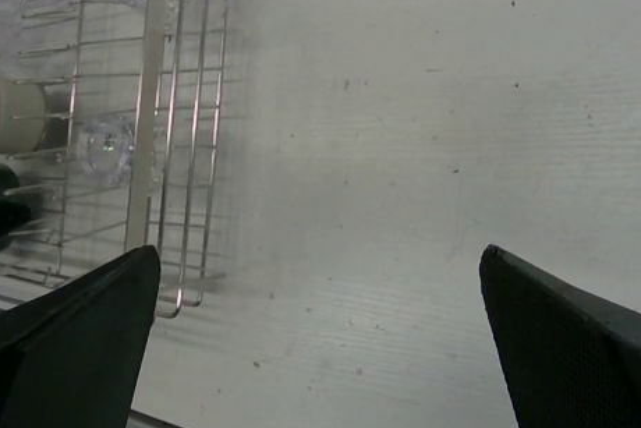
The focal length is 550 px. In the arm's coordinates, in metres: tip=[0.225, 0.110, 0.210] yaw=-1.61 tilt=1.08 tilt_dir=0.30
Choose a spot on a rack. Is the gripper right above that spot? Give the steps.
Rack: at (101, 57)
Spot straight below the gripper: (498, 232)
Offset right in the picture ≈ -0.360 m
Offset up in the picture ≈ 0.163 m
Picture right, in the arm's axes = (cos(yaw), sin(yaw)) = (cos(-1.61), sin(-1.61)) = (-0.039, -0.999)
Picture up, in the arm's axes = (-sin(yaw), cos(yaw)) = (0.999, -0.039)
Move = offset right · picture right + offset up · picture up = -0.360 · (-0.039, -0.999) + 0.163 · (0.999, -0.039) = (0.177, 0.353) m
Goal = tip + move = (0.225, 0.110) + (0.177, 0.353) = (0.402, 0.463) m
Length of the move = √(0.177² + 0.353²) = 0.395 m
Lined up (within 0.02 m)? 0.395 ≥ 0.02, so no
